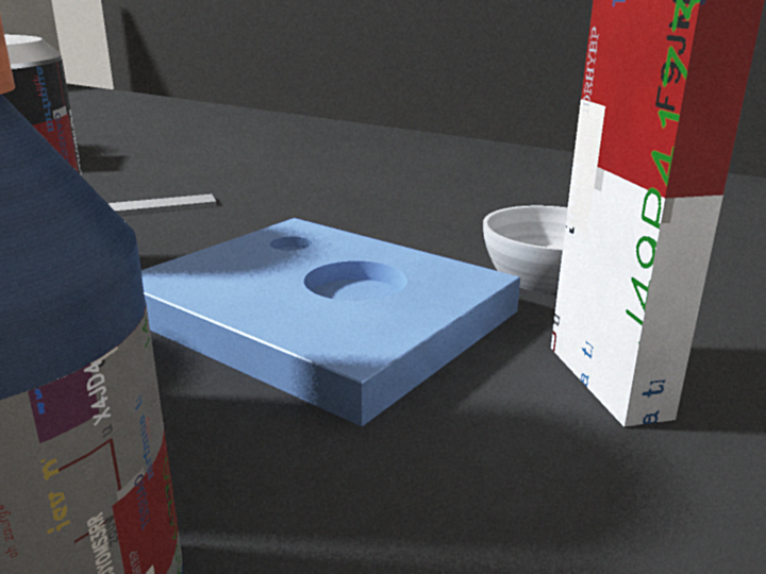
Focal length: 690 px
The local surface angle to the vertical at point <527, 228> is 19°.
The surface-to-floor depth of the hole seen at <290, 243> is 0.005 m.
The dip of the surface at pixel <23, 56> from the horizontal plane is 46°.
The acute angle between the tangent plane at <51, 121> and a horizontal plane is 90°.
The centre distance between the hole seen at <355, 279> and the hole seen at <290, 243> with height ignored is 0.058 m.
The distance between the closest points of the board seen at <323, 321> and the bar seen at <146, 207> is 0.100 m.
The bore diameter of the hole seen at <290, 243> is 0.021 m.
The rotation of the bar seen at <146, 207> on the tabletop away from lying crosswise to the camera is 22°.
